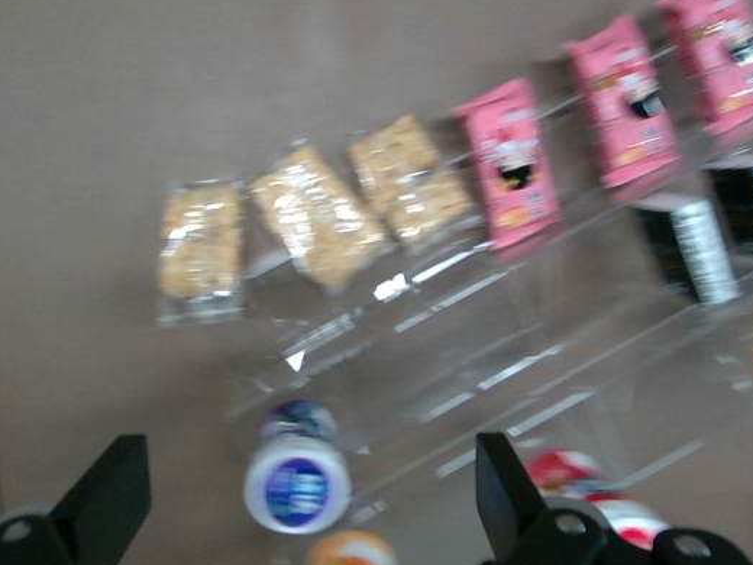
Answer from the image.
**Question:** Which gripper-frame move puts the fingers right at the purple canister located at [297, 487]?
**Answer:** To get to the purple canister located at [297, 487]: 0.024 metres to the left, 0.111 metres down and 0.161 metres forward.

